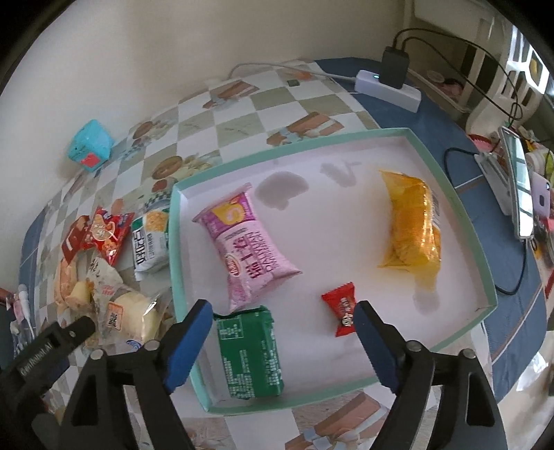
Input: If you measured from the camera, how much farther would pixel x=398, y=289 be than the yellow bag located at x=411, y=228, in inches?
Output: 1.1 inches
Input: If you measured from the camera, how much farther would the white-green pack located at x=151, y=239 be than the pink pack located at x=249, y=242?
A) 1.3 inches
B) 2.1 inches
Output: A
Input: If you measured from the camera, how much farther would the white power strip located at x=387, y=87 be than the mint-rimmed white tray located at x=449, y=194?
A) 1.4 inches
B) 0.8 inches
C) 2.7 inches
Output: C
Input: whats closer to the camera the red candy located at x=342, y=308 or pixel x=418, y=152
A) the red candy located at x=342, y=308
B) pixel x=418, y=152
Output: A
Input: Please tell me the depth of pixel x=262, y=354 as seen from the camera.
A) 5.8 inches
B) 41.9 inches
C) 21.6 inches
D) 11.2 inches
Output: A
